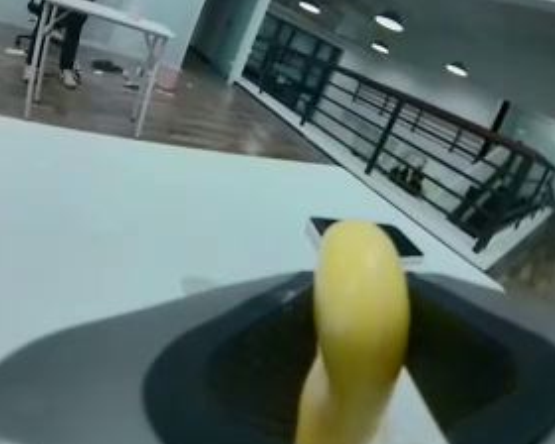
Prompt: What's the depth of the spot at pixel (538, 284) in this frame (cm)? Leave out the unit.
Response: 191.4

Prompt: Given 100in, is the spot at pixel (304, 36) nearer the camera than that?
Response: No

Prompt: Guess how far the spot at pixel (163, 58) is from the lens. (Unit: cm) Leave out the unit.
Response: 394.5

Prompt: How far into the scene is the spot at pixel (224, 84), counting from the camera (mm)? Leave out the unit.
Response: 4378

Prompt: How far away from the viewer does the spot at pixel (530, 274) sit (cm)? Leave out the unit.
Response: 202.9

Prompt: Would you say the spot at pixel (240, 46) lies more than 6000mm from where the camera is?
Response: No

